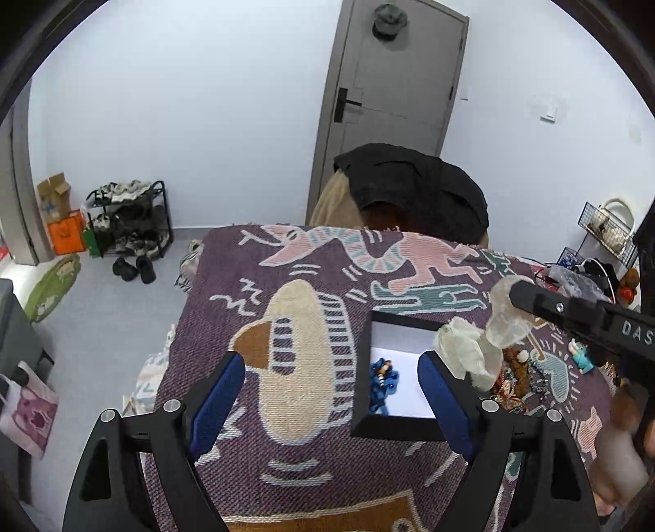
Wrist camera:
the grey door depth (from camera) = 50 inches
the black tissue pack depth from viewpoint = Not in view
the shoe rack camera depth = 49 inches
